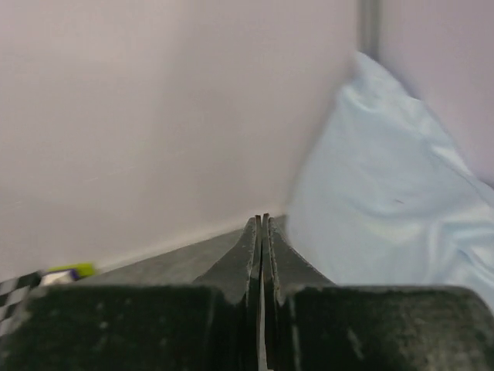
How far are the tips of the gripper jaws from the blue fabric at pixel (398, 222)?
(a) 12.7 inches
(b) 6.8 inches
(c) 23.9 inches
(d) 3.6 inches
a

